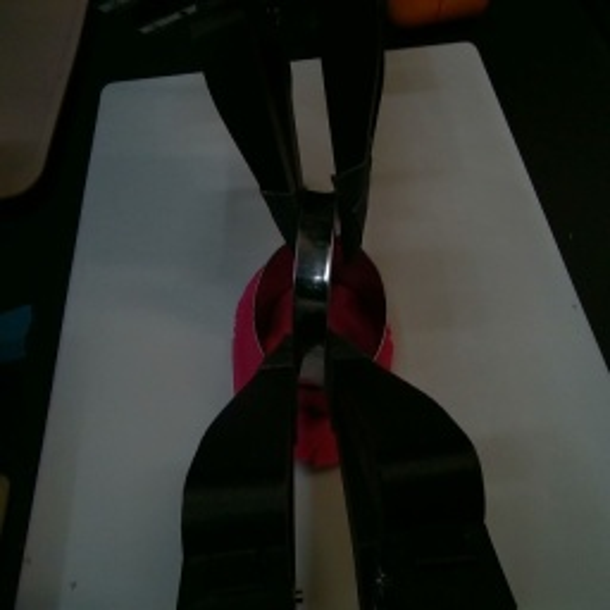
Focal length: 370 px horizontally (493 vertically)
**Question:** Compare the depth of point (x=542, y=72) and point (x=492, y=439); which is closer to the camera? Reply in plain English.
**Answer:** Comparing how far point (x=542, y=72) and point (x=492, y=439) are from the camera, the nearer is point (x=492, y=439).

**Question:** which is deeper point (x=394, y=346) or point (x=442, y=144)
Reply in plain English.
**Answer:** Of point (x=394, y=346) and point (x=442, y=144), the one with the larger depth is point (x=442, y=144).

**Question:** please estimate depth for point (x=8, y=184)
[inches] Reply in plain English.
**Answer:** Point (x=8, y=184) has a depth from the camera of 9.1 inches.

